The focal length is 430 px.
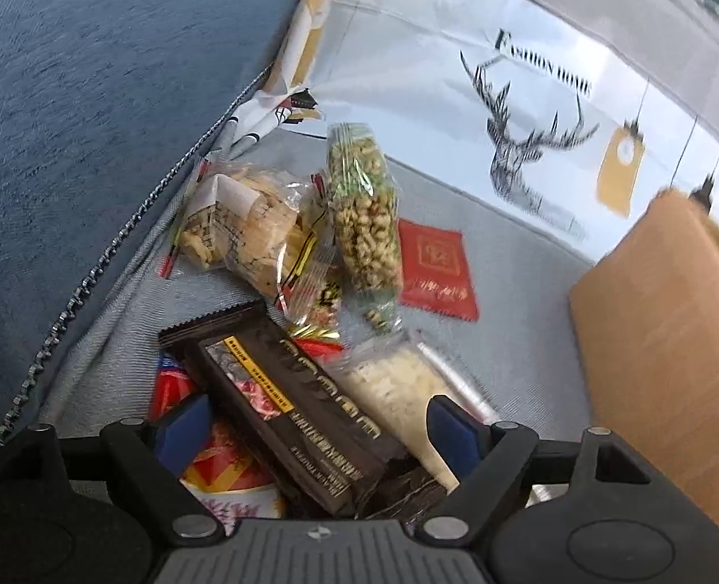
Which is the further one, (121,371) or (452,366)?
(452,366)

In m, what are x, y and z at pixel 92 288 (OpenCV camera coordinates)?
(-0.107, -0.002, 0.149)

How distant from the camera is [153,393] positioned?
0.509 feet

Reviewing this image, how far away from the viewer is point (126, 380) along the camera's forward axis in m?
0.154

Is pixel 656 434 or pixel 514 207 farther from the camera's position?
pixel 514 207

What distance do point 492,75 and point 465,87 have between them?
0.122 feet

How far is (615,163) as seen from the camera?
1.498 feet

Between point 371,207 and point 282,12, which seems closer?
point 371,207

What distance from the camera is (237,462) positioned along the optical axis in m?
0.146

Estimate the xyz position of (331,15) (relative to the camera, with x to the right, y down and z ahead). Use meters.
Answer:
(-0.024, -0.297, 0.391)

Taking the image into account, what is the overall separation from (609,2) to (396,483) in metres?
0.565

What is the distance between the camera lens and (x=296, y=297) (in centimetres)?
19.6

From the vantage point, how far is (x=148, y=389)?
6.22 inches

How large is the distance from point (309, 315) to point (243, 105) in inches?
7.92

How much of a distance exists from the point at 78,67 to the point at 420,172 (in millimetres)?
303

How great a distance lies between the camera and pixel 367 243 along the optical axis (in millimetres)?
194

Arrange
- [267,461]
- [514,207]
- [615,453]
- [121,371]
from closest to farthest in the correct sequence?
1. [615,453]
2. [267,461]
3. [121,371]
4. [514,207]

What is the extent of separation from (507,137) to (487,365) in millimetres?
306

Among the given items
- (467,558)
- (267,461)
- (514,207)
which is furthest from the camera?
(514,207)

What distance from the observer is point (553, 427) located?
235 millimetres

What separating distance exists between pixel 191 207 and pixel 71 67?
0.114 m

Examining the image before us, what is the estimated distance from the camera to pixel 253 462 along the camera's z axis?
148 mm

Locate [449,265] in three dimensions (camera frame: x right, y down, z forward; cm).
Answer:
(6.0, -1.7, 27.9)
